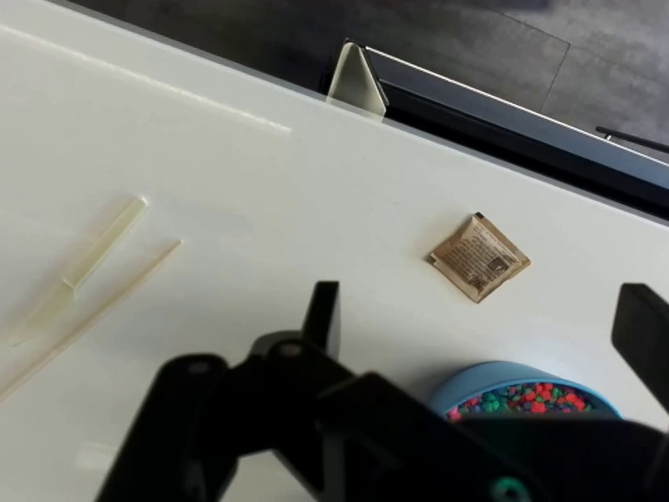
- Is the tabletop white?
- Yes, it is white.
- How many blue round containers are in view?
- One
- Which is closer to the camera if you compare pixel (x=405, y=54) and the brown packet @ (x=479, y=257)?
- the brown packet @ (x=479, y=257)
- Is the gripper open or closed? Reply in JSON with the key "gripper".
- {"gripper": "open"}
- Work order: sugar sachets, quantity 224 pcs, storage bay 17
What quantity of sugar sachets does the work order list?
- 224 pcs
